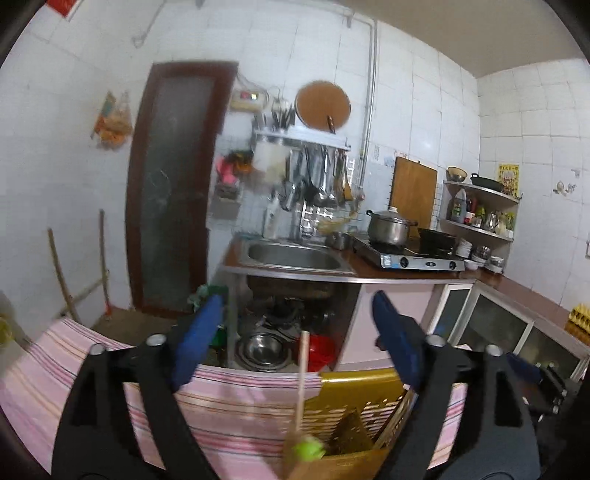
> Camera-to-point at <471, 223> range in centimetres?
144 cm.
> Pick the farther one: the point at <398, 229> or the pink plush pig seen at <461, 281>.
I can't find the pink plush pig in this picture.
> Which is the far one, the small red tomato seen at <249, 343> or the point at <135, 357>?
I can't find the small red tomato in this picture.
